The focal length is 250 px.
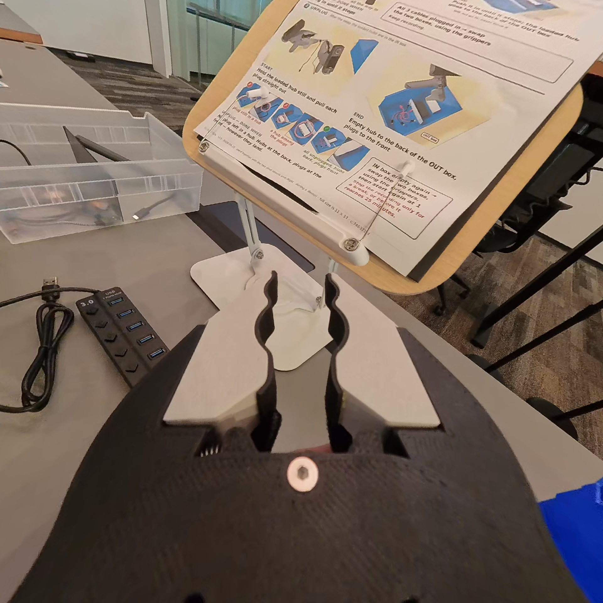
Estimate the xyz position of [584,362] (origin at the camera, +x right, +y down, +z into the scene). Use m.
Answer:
(1.950, 0.421, 1.744)

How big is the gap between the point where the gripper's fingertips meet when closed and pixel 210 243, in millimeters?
341

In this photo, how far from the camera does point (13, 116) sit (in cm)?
38.7

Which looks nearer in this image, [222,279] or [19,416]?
[19,416]

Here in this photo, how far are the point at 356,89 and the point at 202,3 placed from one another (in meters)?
5.69

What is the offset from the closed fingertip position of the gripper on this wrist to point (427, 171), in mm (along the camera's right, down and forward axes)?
(108, -97, 66)

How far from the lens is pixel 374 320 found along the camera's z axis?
0.10 m

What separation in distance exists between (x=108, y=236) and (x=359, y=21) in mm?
423

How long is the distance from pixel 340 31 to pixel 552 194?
173.0 cm

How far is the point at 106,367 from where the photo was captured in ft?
0.86

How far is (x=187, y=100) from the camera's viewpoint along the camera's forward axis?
11.254ft

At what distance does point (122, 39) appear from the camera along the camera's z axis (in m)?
3.62

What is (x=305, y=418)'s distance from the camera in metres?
0.28

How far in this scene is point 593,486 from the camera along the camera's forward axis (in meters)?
0.21

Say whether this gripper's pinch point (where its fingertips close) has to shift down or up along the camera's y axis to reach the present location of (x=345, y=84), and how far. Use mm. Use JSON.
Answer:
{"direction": "up", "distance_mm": 201}

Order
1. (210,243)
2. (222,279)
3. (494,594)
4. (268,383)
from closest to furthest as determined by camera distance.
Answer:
(494,594), (268,383), (222,279), (210,243)

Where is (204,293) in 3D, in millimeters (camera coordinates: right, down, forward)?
(-140, -11, 363)

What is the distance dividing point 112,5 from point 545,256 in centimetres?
636.6

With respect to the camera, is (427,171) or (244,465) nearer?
(244,465)

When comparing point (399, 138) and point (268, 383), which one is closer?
point (268, 383)

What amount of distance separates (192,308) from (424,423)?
330mm

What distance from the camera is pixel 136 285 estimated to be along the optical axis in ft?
1.13

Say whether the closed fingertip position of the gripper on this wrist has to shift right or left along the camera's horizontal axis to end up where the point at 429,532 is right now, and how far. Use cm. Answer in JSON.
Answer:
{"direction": "right", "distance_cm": 2.1}

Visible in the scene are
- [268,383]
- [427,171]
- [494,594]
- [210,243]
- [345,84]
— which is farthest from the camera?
[210,243]

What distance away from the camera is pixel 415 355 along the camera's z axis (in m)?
0.08

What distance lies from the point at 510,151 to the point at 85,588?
12.09 inches

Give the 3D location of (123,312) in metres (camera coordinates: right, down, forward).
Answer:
(-0.201, 0.013, 0.287)
